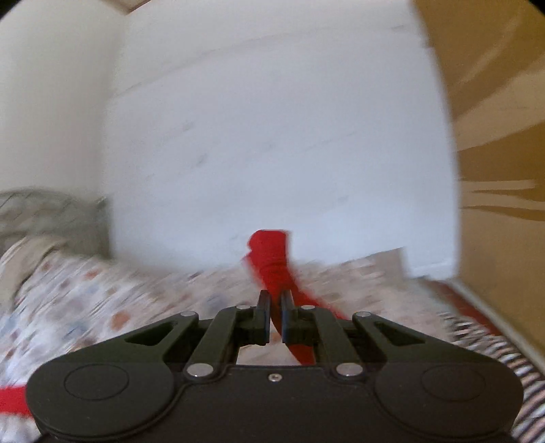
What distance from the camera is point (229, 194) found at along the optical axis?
1.337 meters

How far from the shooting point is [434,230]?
1.068 meters

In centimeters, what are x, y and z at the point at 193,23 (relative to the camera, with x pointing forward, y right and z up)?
(125.0, -57.1, 147.3)

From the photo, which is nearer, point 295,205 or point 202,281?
point 202,281

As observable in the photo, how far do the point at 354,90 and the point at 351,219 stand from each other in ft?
2.161

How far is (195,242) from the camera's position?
1.430m

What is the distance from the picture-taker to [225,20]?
119.7 centimetres

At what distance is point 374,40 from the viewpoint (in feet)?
3.297

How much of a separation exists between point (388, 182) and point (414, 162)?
0.572ft

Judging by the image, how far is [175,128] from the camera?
138.1 cm

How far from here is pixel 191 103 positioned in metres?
1.334

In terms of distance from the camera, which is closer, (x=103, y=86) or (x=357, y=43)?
(x=357, y=43)

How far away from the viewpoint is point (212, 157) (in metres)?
1.339

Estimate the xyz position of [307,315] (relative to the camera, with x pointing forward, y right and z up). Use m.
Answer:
(0.100, 0.013, -0.033)

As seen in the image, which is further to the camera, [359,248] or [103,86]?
[103,86]

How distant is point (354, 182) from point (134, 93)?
5.358 feet

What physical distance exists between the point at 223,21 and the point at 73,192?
1.527 meters

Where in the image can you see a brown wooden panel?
(494, 102)
